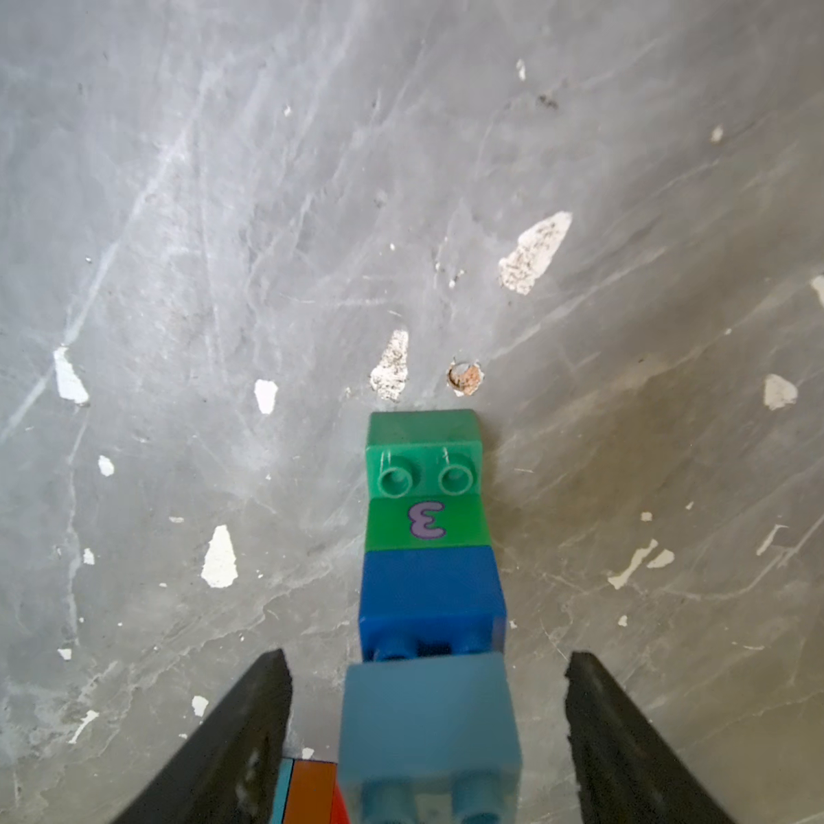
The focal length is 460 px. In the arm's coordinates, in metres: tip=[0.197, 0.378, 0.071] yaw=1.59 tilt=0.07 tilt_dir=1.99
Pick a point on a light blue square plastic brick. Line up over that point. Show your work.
Light blue square plastic brick: pixel (426, 719)
Spot straight below the gripper: (421, 679)
Gap right in the picture ≈ 0.001 m
Gap up in the picture ≈ 0.000 m
Picture right, in the arm's axes = (cos(yaw), sin(yaw)) = (cos(1.59), sin(1.59)) = (-0.019, 1.000)
Picture up, in the arm's axes = (-sin(yaw), cos(yaw)) = (-1.000, -0.019)
Move = gap right × picture right + gap up × picture up = 0.001 × (-0.019, 1.000) + 0.000 × (-1.000, -0.019) = (0.000, 0.001) m
Target = tip + move = (0.197, 0.378) + (0.000, 0.001) = (0.197, 0.379) m
Distance to move = √(0.000² + 0.001²) = 0.001 m
Lined up already (within 0.02 m)? 0.001 < 0.02, so yes
